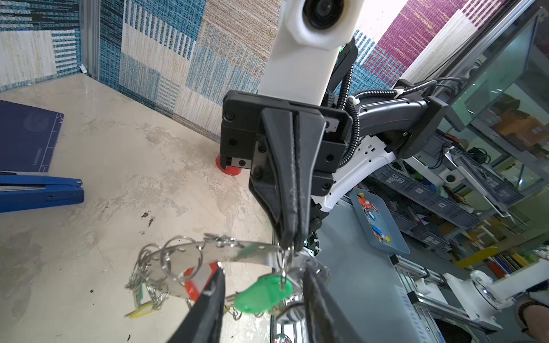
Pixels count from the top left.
Q: Is the fingertip distance to the blue stapler shorter than 60 centimetres? (yes/no)
A: yes
